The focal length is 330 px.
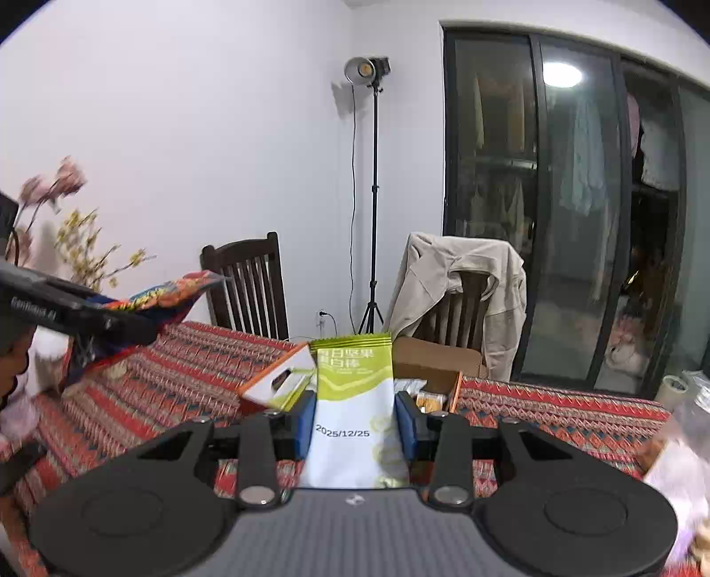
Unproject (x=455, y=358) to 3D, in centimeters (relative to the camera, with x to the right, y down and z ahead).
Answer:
(38.5, 14.6, 123.0)

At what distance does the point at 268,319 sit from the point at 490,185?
1.530 m

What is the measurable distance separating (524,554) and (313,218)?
63.53 inches

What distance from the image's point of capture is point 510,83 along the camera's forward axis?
1.475 meters

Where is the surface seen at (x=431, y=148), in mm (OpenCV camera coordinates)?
(434, -992, 1681)

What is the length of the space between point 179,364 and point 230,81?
3.269ft

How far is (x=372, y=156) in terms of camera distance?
1696mm

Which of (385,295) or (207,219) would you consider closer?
(207,219)

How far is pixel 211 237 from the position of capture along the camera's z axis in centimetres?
102.3

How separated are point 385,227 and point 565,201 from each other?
130.0 centimetres

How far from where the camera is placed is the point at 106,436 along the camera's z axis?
1.447ft

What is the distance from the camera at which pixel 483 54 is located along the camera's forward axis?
1.438 m

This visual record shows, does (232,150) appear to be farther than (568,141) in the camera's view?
No

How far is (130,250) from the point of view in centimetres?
74.4

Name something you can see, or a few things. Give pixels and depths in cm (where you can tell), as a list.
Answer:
- red bag (163,294)
- green-and-white snack bar packet (355,399): 13.1 cm
- open orange cardboard box (273,384): 57.6 cm
- beige jacket (505,310): 117.9 cm
- light stand (372,190): 174.6 cm
- red patterned cloth (554,408): 55.2 cm

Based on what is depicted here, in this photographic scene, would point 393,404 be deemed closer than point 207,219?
Yes

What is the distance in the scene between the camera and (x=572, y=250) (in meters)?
1.830

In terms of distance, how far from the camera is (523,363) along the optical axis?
2029 mm
